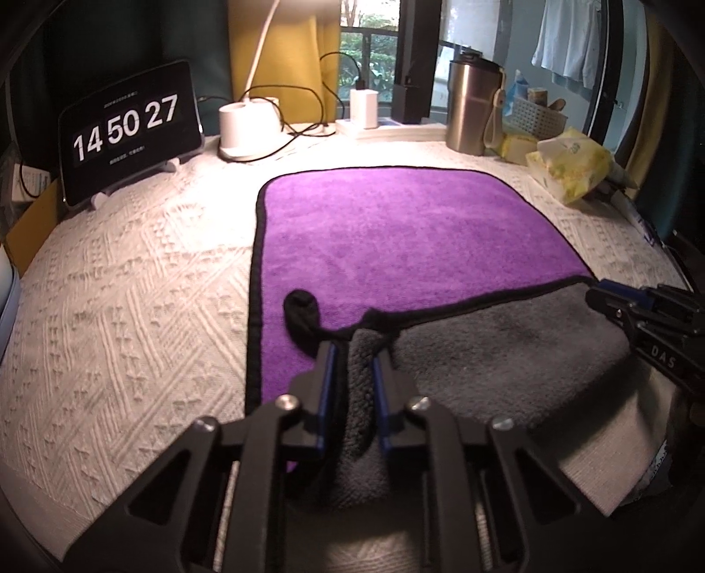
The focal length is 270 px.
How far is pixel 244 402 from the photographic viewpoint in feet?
0.390

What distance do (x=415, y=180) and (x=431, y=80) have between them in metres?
0.395

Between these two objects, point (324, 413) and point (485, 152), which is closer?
point (324, 413)

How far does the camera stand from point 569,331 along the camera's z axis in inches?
5.31

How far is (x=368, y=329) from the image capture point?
0.438 ft

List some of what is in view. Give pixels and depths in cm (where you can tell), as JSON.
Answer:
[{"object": "clock tablet", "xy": [127, 132]}, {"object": "towel", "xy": [397, 228], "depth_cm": 21.0}, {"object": "worktop", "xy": [131, 273], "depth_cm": 17.1}]

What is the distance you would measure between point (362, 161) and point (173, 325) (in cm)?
27.6

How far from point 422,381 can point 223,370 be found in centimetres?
10.3

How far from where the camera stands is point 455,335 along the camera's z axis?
0.452ft

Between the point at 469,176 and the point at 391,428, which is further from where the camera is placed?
the point at 469,176

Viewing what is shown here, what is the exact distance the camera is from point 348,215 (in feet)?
0.721

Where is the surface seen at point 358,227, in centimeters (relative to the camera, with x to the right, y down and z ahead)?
(0.7, -4.6, 21.0)

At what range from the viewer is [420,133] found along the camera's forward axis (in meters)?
0.383

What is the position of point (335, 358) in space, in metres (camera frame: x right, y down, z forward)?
(-0.006, 0.031, 0.113)

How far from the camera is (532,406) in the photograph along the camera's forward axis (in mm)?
97

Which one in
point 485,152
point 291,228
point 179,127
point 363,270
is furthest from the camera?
point 485,152

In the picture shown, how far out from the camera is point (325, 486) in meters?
0.084

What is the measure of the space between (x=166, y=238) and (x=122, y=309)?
8.2 cm
